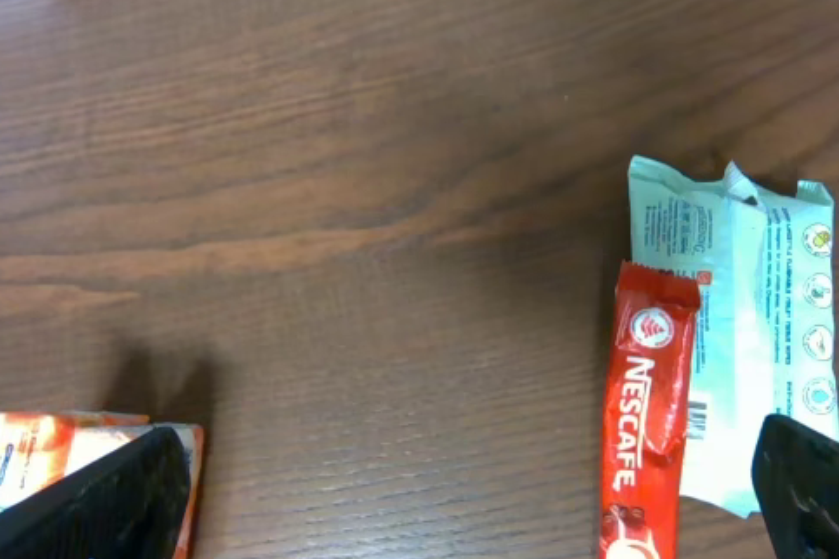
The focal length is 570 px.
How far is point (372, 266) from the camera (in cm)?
25.4
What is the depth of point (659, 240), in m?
0.221
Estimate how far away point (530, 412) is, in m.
0.231
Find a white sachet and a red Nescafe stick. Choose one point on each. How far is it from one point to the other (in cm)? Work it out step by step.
White sachet: at (759, 323), depth ≈ 20.5 cm
Red Nescafe stick: at (647, 426), depth ≈ 19.8 cm
Difference in the image plane ≈ 5.6 cm
Depth difference = 20.5 - 19.8 = 0.7 cm
Distance = √(difference in the image plane² + depth difference²) = √(5.6² + 0.7²) = 5.6 cm
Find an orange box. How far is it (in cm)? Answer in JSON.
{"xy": [33, 455], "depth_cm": 19.8}
